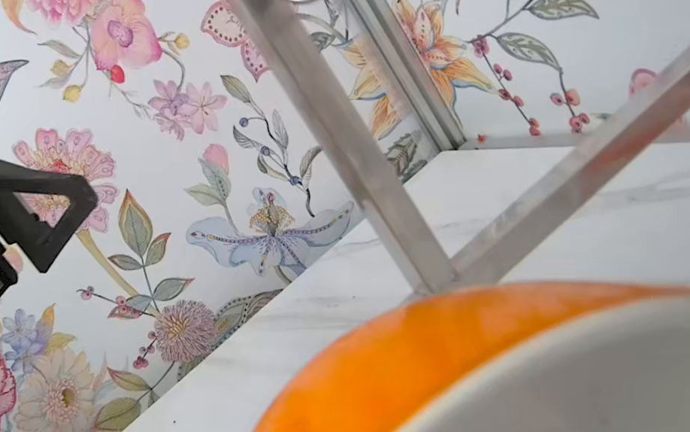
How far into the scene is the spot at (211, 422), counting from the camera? 50.0 cm
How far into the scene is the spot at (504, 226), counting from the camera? 20.4 cm
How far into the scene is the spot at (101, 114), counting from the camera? 60.3 cm
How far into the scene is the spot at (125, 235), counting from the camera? 63.1 cm
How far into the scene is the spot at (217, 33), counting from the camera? 65.7 cm
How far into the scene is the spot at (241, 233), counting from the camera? 69.9 cm
